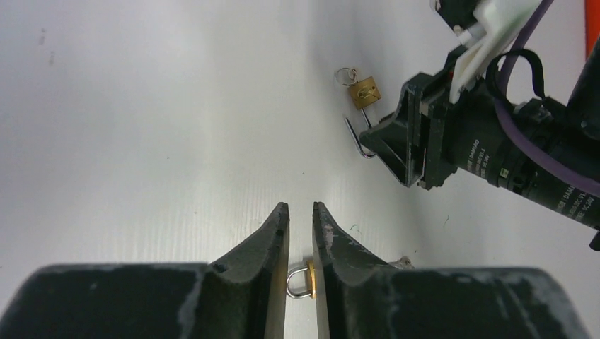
Let me know the depth of the spot at pixel [257, 133]. Give it in m. Leave out the unit.
Answer: 0.288
Which one's nearer, the spot at pixel [226, 243] or the spot at pixel [501, 142]?
Answer: spot at pixel [501, 142]
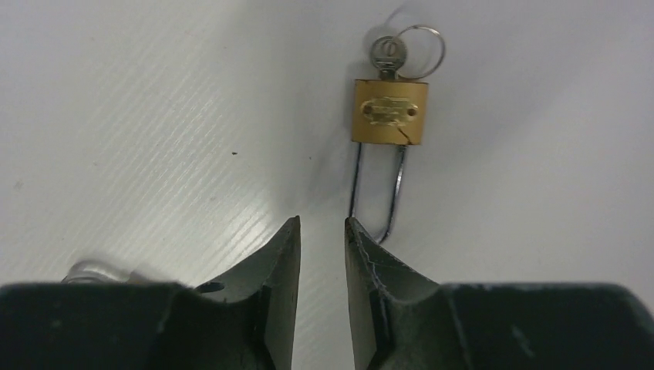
Let me know the depth of the spot at pixel [497, 139]. Give it in m. Leave out the unit.
Answer: 0.154
Which one's nearer, the spot at pixel [258, 99] or the spot at pixel [338, 301]?
Answer: spot at pixel [258, 99]
